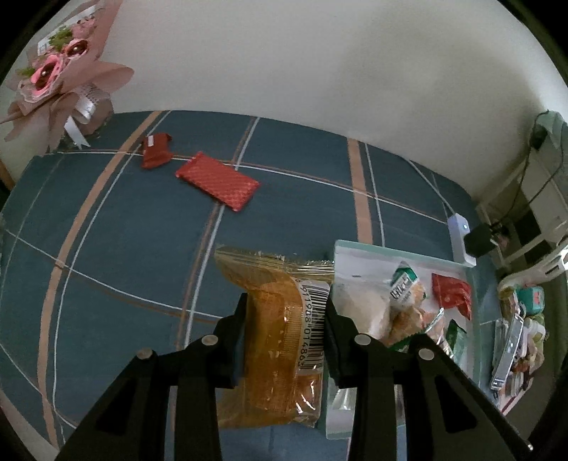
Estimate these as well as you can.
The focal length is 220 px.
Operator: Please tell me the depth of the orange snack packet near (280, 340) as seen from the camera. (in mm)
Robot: Roughly 90 millimeters.
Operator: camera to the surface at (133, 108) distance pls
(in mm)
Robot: It's roughly 348 millimeters from the lens.
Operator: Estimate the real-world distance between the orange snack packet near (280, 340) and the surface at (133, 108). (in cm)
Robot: Best guess: 56.7 centimeters.
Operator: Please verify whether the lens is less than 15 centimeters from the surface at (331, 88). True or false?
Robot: False
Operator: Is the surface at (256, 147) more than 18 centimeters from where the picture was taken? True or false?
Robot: True
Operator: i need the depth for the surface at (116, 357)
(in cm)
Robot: It's about 16.6 centimeters away.
